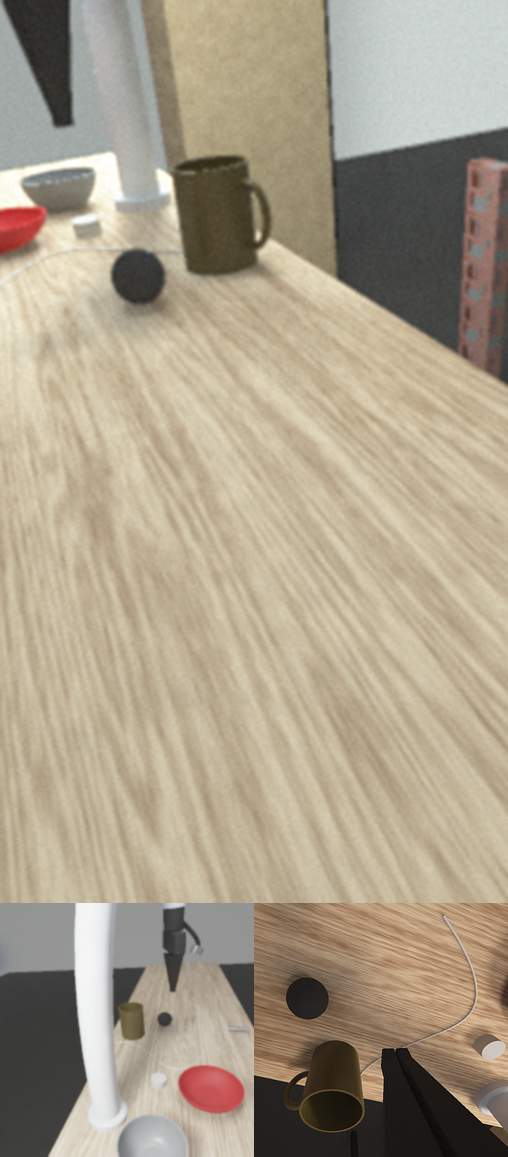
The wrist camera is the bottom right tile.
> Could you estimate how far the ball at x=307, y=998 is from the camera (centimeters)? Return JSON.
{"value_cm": 20.6}
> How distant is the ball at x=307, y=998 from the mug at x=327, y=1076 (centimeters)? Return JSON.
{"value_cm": 10.3}
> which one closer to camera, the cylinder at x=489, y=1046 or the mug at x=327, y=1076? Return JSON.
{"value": "mug"}
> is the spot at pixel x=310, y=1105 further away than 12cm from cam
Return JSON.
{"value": true}
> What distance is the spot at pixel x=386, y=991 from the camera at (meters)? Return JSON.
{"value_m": 0.279}
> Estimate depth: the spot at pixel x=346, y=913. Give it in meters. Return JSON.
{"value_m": 0.220}
